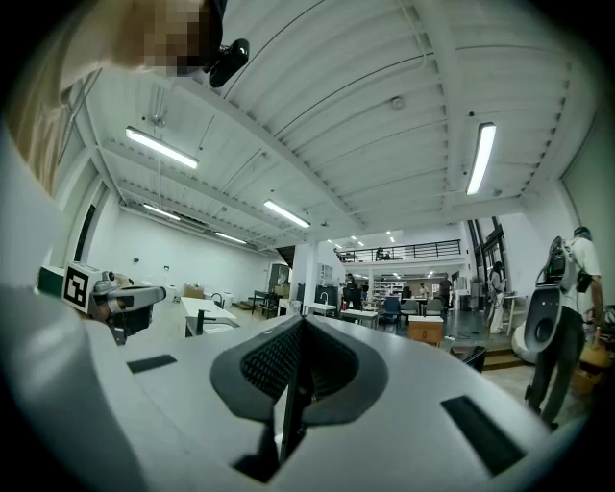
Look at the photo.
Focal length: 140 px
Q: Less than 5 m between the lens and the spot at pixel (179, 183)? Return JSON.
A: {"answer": true}
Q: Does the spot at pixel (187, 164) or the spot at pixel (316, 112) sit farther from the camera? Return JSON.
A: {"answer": "spot at pixel (187, 164)"}
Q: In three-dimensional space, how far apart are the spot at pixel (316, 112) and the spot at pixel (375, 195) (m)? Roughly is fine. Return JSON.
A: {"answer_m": 1.7}
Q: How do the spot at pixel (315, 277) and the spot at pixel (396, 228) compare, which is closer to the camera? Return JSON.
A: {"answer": "spot at pixel (396, 228)"}
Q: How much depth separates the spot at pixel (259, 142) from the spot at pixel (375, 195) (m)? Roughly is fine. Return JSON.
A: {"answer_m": 1.0}
